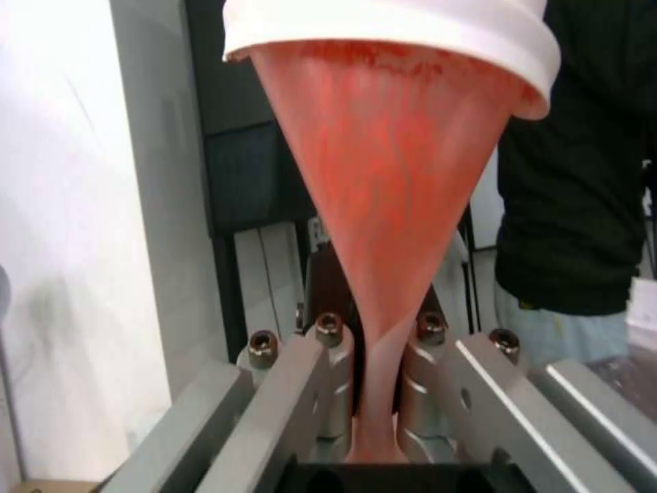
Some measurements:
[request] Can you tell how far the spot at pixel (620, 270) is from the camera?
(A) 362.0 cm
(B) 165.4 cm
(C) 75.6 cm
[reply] (C) 75.6 cm
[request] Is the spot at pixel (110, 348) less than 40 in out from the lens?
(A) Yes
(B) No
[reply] (A) Yes
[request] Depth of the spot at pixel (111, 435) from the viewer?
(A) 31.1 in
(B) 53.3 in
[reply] (A) 31.1 in
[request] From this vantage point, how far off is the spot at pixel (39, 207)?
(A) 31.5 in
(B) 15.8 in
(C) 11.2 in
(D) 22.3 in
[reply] (A) 31.5 in
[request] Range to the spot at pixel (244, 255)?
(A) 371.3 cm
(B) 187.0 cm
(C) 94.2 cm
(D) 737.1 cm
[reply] (C) 94.2 cm
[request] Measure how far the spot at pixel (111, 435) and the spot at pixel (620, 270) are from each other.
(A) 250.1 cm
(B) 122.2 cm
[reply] (B) 122.2 cm
